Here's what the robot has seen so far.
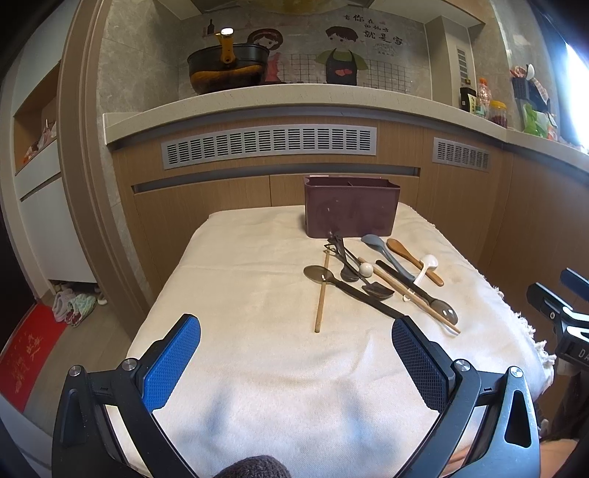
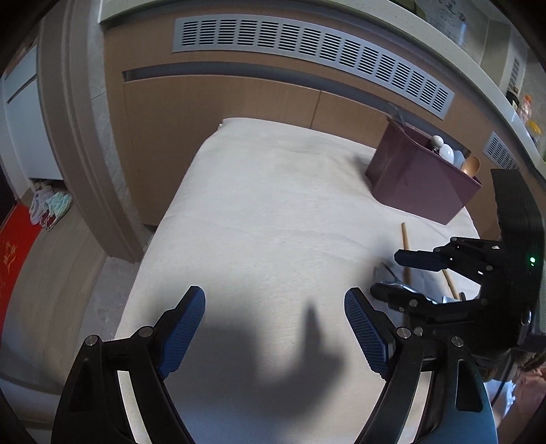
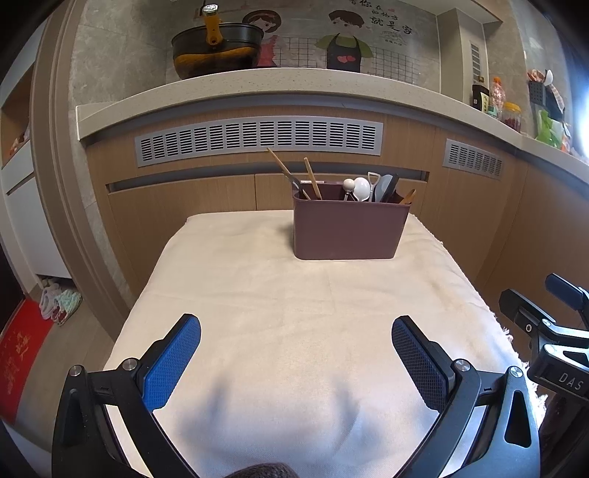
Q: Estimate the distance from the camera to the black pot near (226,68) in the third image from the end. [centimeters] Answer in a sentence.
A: The distance from the camera to the black pot near (226,68) in the third image from the end is 53.4 centimeters.
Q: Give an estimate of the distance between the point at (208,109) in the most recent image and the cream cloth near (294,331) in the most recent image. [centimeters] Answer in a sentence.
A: The point at (208,109) in the most recent image and the cream cloth near (294,331) in the most recent image are 46.3 centimeters apart.
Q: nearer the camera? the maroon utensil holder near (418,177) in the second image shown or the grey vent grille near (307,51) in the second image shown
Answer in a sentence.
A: Between the maroon utensil holder near (418,177) in the second image shown and the grey vent grille near (307,51) in the second image shown, the one that comes first in depth is the maroon utensil holder.
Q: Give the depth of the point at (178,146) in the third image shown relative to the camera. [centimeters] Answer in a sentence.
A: From the look of it, the point at (178,146) in the third image shown is 43.2 centimeters from the camera.
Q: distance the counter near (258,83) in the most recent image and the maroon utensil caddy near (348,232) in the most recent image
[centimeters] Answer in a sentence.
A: The 3D distance between the counter near (258,83) in the most recent image and the maroon utensil caddy near (348,232) in the most recent image comes to 34.1 centimeters.
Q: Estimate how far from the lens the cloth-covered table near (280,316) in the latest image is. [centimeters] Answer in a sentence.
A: The picture puts the cloth-covered table near (280,316) in the latest image at a depth of 26.9 centimeters.
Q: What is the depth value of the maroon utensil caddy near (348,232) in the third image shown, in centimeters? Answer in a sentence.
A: The scene depth at the maroon utensil caddy near (348,232) in the third image shown is 33.8 centimeters.
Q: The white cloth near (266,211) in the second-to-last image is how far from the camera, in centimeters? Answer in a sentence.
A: Along the camera's viewing axis, the white cloth near (266,211) in the second-to-last image is 22.0 centimeters out.
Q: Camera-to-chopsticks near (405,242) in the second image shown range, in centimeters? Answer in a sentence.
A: The chopsticks near (405,242) in the second image shown appears at a camera distance of 22.8 centimeters.
